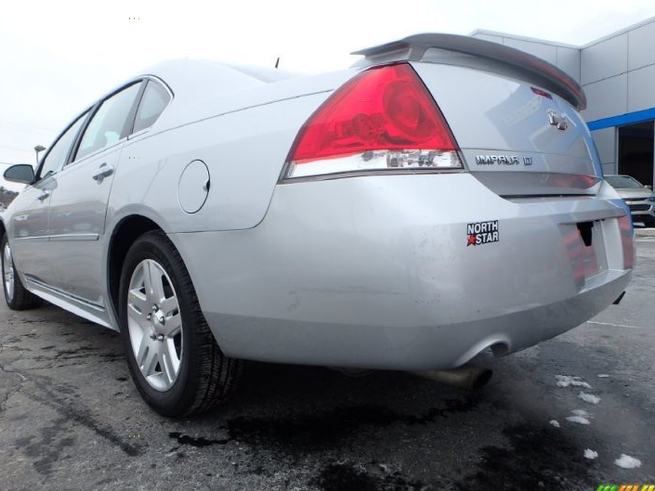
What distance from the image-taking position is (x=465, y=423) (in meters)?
2.01

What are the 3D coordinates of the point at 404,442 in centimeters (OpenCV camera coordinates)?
(28, 71, 185)

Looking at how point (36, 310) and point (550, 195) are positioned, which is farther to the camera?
point (36, 310)

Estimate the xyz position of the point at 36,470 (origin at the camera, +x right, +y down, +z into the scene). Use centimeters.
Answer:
(-96, 75, 166)

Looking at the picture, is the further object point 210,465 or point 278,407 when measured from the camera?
point 278,407

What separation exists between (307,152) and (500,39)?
748 inches

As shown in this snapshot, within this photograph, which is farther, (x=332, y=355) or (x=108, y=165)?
(x=108, y=165)

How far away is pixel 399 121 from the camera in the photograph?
150 cm

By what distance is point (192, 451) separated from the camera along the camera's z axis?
178cm

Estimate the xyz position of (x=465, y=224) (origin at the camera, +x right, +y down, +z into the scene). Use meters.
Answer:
(0.38, -0.06, 1.41)

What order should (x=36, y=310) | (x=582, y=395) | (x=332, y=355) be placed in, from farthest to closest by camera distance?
(x=36, y=310), (x=582, y=395), (x=332, y=355)

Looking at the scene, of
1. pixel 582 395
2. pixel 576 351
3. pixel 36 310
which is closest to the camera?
pixel 582 395

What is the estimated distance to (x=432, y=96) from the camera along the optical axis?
156cm

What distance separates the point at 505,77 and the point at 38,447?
214 centimetres

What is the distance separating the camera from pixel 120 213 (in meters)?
2.23

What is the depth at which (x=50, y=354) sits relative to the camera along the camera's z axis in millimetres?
3000

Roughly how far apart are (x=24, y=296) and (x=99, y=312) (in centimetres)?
214

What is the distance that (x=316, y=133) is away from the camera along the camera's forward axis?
60.4 inches

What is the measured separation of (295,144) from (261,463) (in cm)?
106

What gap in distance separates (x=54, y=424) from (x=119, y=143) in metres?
1.33

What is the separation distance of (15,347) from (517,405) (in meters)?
2.94

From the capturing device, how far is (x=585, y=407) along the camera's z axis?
2.20 m

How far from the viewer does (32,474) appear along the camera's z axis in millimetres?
1636
